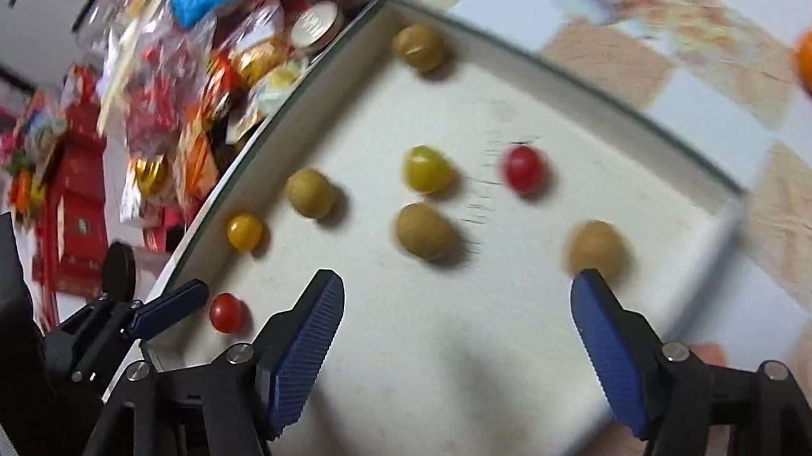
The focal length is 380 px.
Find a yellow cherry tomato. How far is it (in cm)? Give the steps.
Position in the image: (429, 171)
Opposite edges: (404, 159), (450, 182)
Apparent size = √((450 − 404)² + (182 − 159)²) = 51 px
Physical size ≈ 2.3 cm
Depth = focal length × physical size ÷ apparent size = 380 × 2.3 ÷ 51 = 17.1 cm
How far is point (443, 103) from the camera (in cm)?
20.1
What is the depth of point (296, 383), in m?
0.075
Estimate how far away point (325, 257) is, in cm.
19.1
